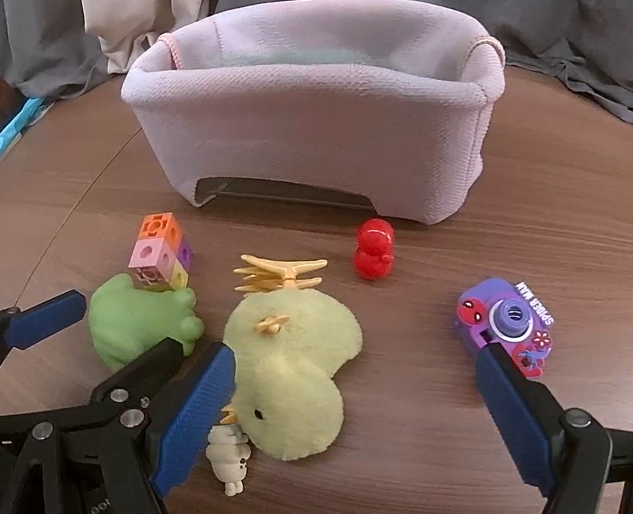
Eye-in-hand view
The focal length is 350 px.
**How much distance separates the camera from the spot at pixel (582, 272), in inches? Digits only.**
7.3

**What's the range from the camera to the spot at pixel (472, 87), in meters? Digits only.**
0.135

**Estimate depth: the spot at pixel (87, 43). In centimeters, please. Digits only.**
48.4

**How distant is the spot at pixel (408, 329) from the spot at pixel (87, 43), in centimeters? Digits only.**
74.8

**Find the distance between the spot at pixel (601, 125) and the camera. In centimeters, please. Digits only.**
29.5

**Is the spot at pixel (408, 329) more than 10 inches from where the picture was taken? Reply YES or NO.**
NO

